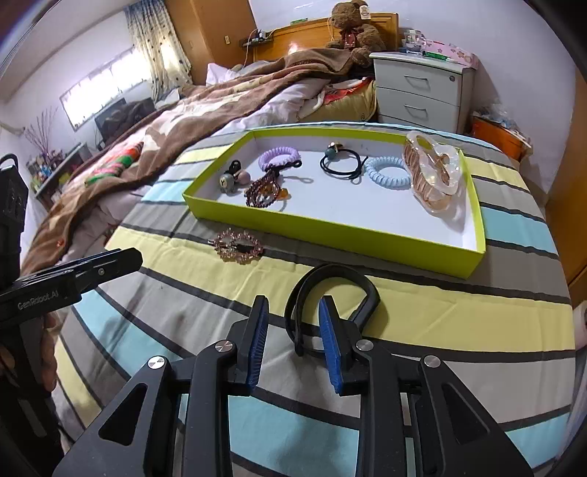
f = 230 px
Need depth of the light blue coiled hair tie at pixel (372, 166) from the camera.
Approx. 217 mm
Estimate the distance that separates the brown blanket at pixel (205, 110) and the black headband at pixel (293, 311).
Approx. 1024 mm
